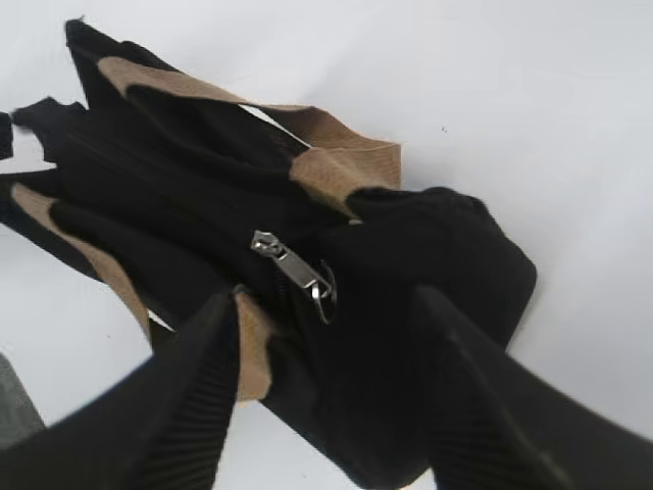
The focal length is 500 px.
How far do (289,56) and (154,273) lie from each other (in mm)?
265

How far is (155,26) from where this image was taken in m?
0.494

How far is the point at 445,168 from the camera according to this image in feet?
1.145

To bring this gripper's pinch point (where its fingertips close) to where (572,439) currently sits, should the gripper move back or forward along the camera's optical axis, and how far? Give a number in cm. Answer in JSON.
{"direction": "back", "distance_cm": 5.7}

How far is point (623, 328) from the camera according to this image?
28.7 centimetres

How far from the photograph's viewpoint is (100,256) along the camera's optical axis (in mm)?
236

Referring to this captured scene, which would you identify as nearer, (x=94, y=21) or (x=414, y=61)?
(x=414, y=61)

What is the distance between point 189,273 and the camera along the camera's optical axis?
0.688 feet

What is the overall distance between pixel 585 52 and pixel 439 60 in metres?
0.096

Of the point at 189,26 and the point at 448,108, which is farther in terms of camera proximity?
the point at 189,26

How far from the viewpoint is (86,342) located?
0.422 m

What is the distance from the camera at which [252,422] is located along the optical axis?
35.1 cm

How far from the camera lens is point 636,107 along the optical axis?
0.316 metres

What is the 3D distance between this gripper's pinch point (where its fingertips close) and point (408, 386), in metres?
0.098

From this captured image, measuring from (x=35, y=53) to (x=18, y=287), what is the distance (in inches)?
10.23

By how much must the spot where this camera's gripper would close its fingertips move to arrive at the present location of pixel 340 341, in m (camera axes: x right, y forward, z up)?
(0.006, 0.077, -0.020)

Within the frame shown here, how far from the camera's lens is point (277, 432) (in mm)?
342

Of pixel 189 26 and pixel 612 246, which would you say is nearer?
pixel 612 246

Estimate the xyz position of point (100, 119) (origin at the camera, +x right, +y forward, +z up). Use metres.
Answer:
(-0.103, 0.227, 0.048)

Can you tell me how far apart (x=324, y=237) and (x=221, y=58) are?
317mm

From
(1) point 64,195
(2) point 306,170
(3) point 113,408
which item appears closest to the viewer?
(3) point 113,408

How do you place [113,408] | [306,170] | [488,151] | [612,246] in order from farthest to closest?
1. [488,151]
2. [612,246]
3. [306,170]
4. [113,408]

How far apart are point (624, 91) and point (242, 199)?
26.4 cm

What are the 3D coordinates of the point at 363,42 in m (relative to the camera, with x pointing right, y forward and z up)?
(0.028, 0.402, 0.147)

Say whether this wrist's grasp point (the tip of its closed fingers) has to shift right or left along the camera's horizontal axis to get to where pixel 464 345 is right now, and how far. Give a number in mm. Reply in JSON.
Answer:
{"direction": "right", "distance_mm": 26}

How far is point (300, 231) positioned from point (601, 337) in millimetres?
204

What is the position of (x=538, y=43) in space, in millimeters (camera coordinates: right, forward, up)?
(145, 350, 127)
